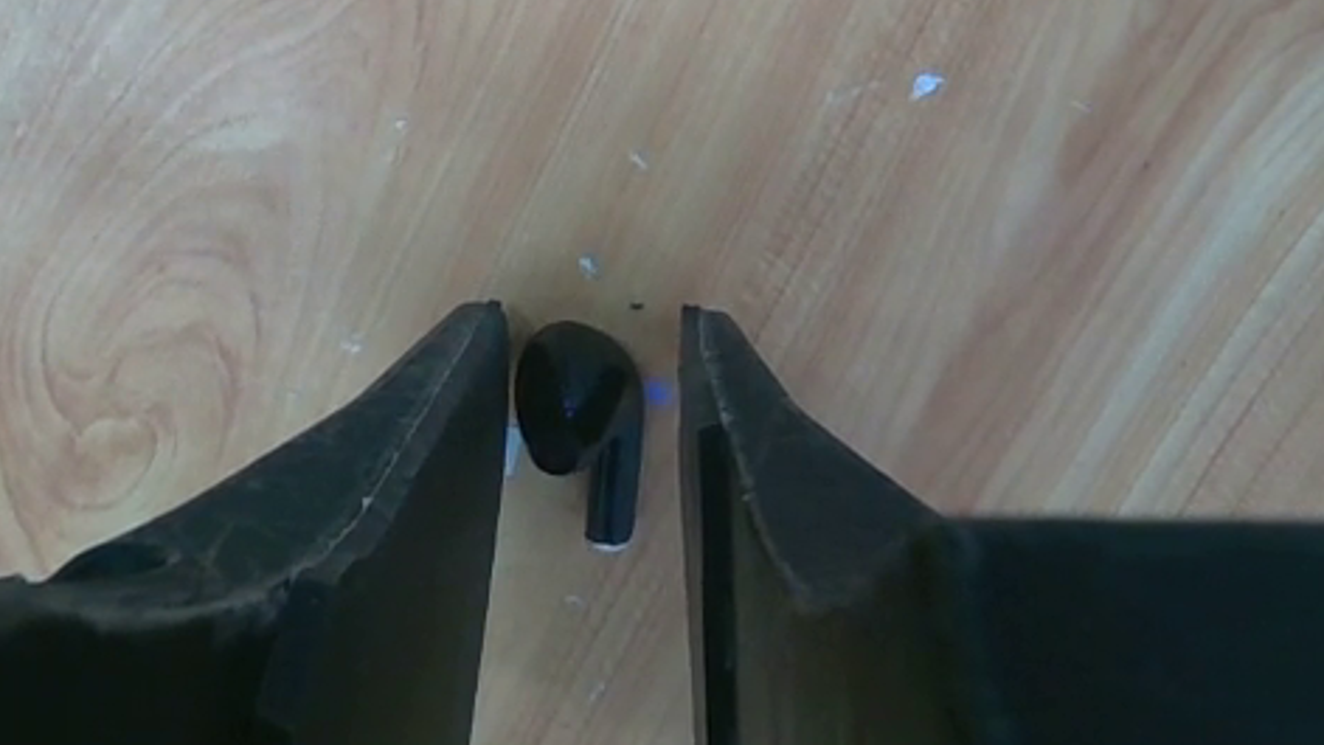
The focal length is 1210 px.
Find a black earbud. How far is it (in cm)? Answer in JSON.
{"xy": [572, 383], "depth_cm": 14.7}
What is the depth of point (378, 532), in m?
0.08
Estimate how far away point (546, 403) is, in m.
0.15
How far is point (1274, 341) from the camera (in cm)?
16.2
